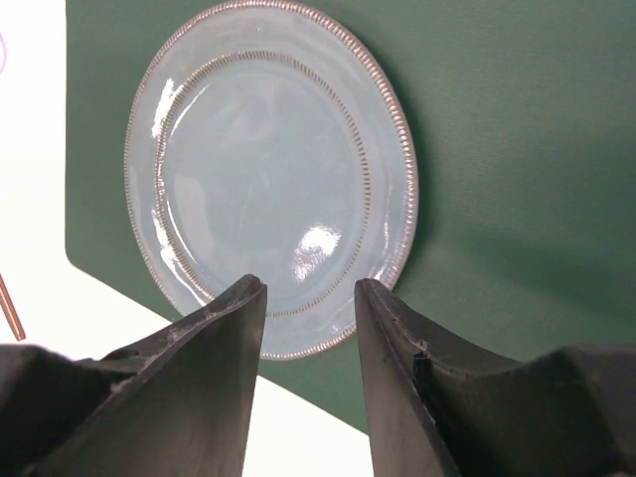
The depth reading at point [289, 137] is 23.6 cm.
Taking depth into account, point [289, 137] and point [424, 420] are 19.9 cm apart.
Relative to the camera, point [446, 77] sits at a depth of 19.4 cm.
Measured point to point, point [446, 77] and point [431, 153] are 3.8 cm apart.
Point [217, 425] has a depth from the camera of 8.3 cm.
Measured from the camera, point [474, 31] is 18.5 cm away.
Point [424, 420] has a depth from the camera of 6.1 cm.
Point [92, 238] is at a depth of 36.3 cm.
